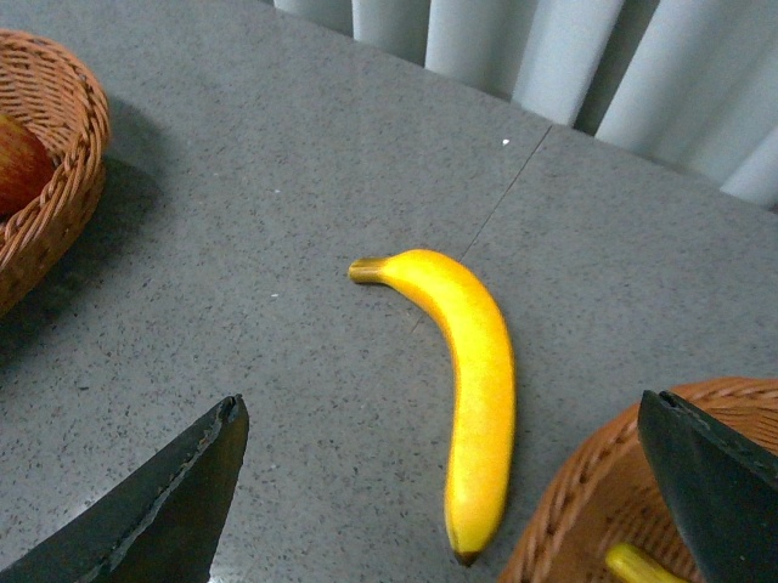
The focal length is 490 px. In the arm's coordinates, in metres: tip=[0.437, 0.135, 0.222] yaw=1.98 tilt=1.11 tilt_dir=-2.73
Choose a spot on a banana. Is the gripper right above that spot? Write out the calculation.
Banana: at (439, 284)
Going straight down, the gripper lands at: (401, 536)
Gap right in the image ≈ 0.022 m
Gap up in the image ≈ 0.140 m
Image right, in the arm's axes = (cos(yaw), sin(yaw)) = (cos(1.98), sin(1.98)) = (-0.398, 0.917)
Image up, in the arm's axes = (-sin(yaw), cos(yaw)) = (-0.917, -0.398)
Move = gap right · image right + gap up · image up = 0.022 · (-0.398, 0.917) + 0.140 · (-0.917, -0.398) = (-0.137, -0.036) m
Goal = tip + move = (0.437, 0.135) + (-0.137, -0.036) = (0.300, 0.099) m
Length of the move = √((-0.137)² + (-0.036)²) = 0.142 m
Lined up (within 0.02 m)? 0.142 ≥ 0.02, so no
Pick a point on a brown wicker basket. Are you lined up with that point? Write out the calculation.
Brown wicker basket: at (579, 501)
Going straight down, the gripper lands at: (401, 536)
Gap right in the image ≈ 0.077 m
Gap up in the image ≈ 0.007 m
Image right, in the arm's axes = (cos(yaw), sin(yaw)) = (cos(1.98), sin(1.98)) = (-0.398, 0.917)
Image up, in the arm's axes = (-sin(yaw), cos(yaw)) = (-0.917, -0.398)
Move = gap right · image right + gap up · image up = 0.077 · (-0.398, 0.917) + 0.007 · (-0.917, -0.398) = (-0.037, 0.068) m
Goal = tip + move = (0.437, 0.135) + (-0.037, 0.068) = (0.400, 0.203) m
Length of the move = √((-0.037)² + 0.068²) = 0.077 m
Lined up (within 0.02 m)? 0.077 ≥ 0.02, so no
